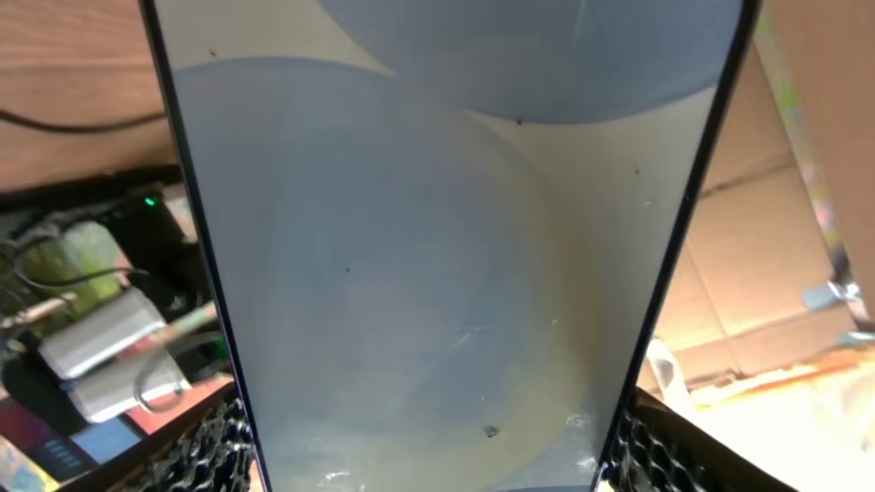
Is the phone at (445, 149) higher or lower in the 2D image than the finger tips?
higher
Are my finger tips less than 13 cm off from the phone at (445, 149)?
yes
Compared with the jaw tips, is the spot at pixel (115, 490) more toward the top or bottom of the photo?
bottom
